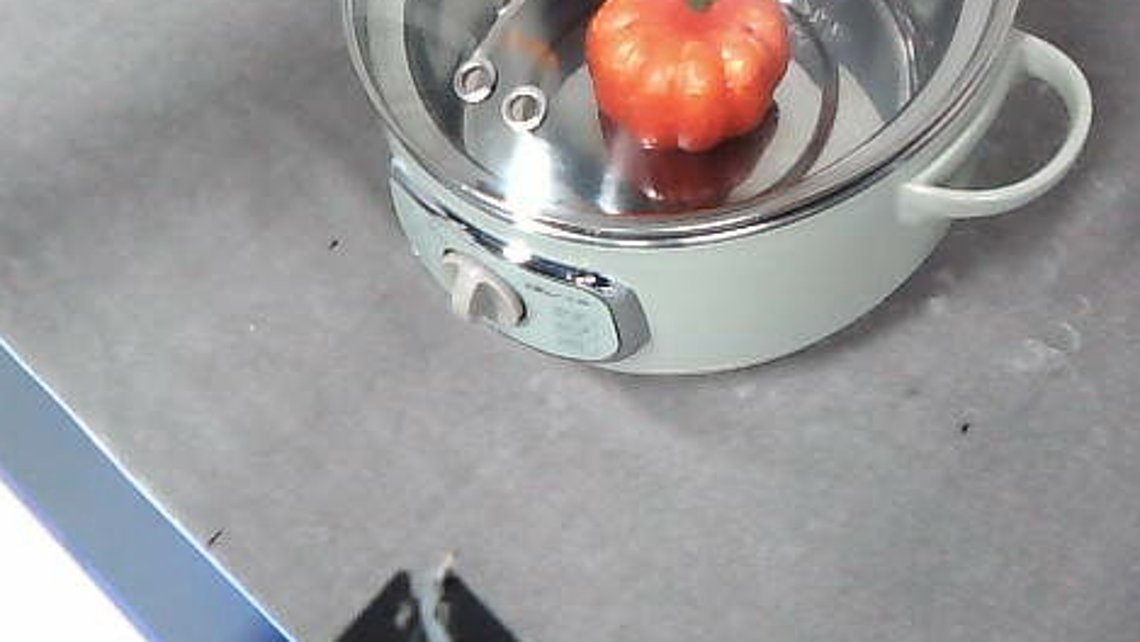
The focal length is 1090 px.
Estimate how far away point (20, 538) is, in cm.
53.0
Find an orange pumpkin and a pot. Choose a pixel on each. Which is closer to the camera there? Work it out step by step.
Orange pumpkin: at (689, 40), depth ≈ 42.1 cm
Pot: at (618, 256), depth ≈ 37.3 cm
Compare the depths: 37.3 < 42.1
Closer: pot
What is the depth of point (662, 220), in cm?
36.7
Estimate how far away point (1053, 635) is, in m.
0.414
